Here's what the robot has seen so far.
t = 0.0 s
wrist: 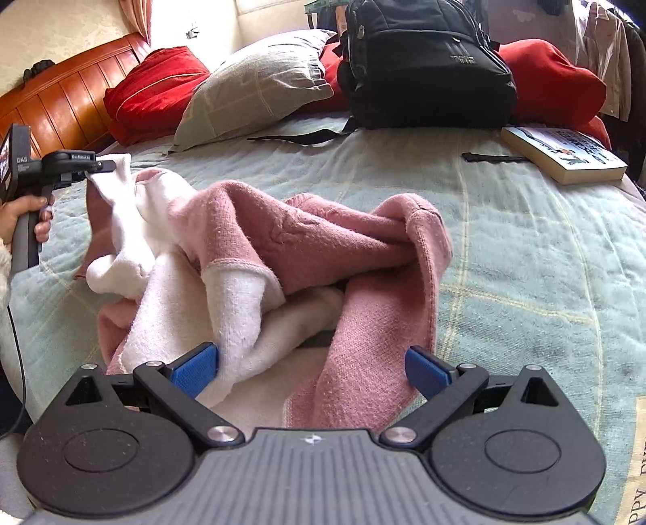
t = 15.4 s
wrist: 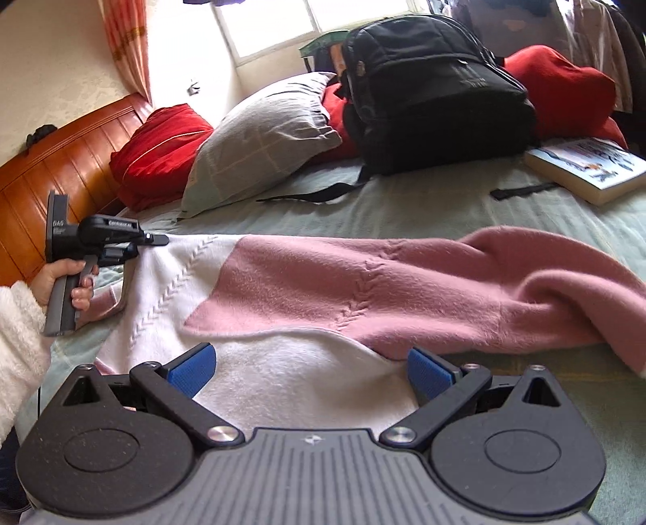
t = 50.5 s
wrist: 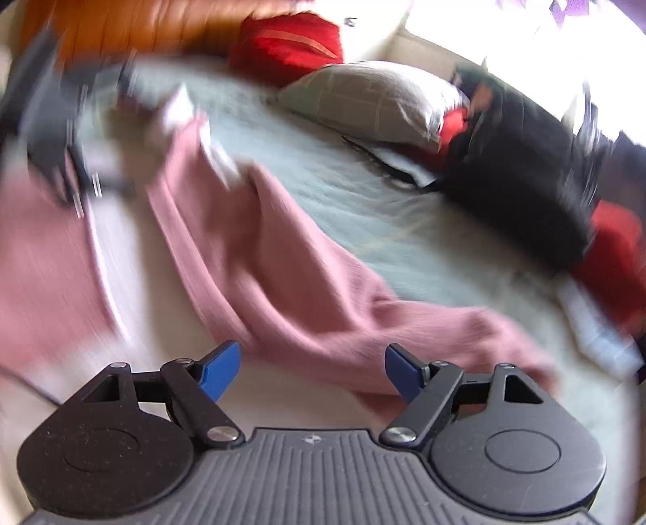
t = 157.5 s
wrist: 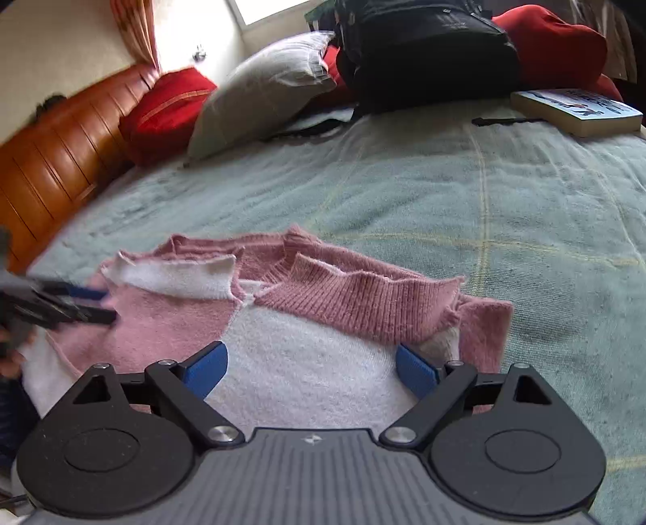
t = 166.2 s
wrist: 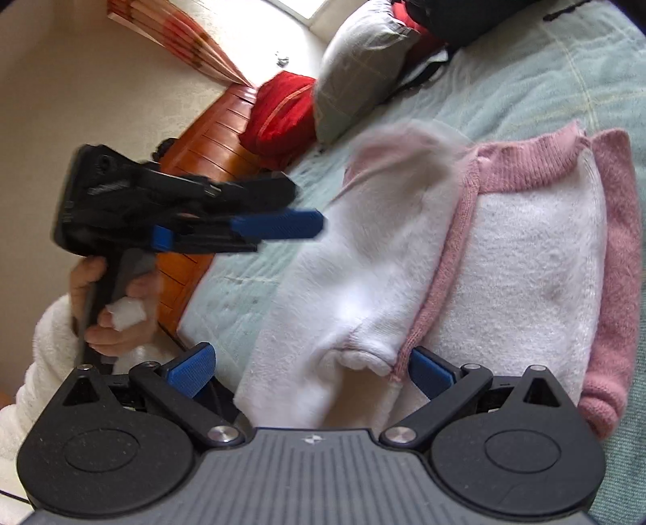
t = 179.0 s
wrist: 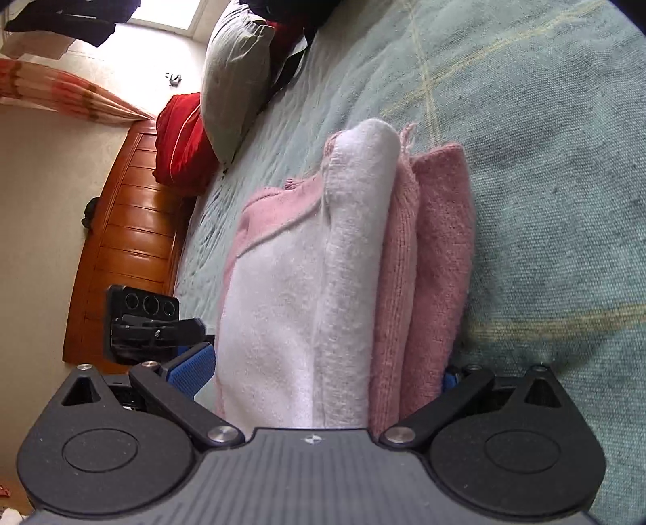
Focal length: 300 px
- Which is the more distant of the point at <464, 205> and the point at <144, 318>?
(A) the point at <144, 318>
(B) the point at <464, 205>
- (A)
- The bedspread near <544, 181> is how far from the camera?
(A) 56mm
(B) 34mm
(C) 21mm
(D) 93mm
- (D)
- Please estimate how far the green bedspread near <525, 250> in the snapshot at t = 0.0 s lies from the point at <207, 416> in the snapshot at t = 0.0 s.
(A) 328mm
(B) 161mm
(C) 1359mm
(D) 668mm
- (A)
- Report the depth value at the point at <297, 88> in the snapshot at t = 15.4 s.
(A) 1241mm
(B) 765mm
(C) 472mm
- (B)
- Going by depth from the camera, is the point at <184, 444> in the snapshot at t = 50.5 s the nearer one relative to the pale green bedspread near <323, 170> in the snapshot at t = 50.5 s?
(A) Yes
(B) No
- (A)
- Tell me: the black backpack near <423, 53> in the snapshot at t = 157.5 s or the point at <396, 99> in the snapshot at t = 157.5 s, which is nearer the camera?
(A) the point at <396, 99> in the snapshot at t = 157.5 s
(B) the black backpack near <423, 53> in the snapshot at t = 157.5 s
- (B)
